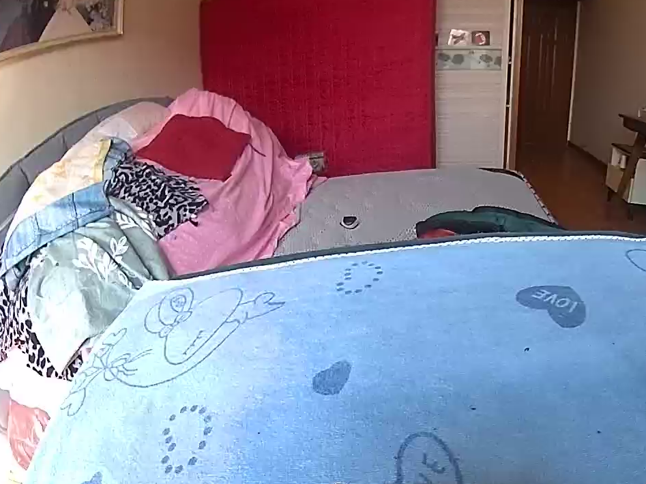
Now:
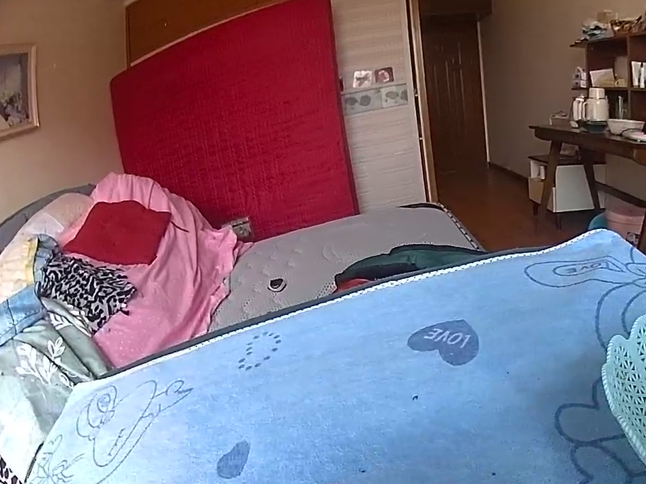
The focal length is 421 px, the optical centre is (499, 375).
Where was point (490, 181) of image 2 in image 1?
[567, 160]
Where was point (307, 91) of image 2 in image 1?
[402, 40]
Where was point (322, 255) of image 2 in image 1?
[398, 202]
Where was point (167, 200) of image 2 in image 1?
[248, 122]
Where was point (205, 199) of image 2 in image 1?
[282, 128]
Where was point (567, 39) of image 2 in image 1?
out of view
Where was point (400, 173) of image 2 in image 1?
[483, 136]
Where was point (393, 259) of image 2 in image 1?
[479, 217]
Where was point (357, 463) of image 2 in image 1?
[467, 401]
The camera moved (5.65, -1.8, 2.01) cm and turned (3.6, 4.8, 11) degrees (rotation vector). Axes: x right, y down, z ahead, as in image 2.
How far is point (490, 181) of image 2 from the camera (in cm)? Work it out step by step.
In image 1: (567, 160)
Lens distortion: too large to triangulate
Estimated depth ≈ 416.8 cm
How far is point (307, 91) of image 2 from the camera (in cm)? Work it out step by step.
In image 1: (402, 40)
Lens distortion: too large to triangulate
Estimated depth ≈ 209.8 cm
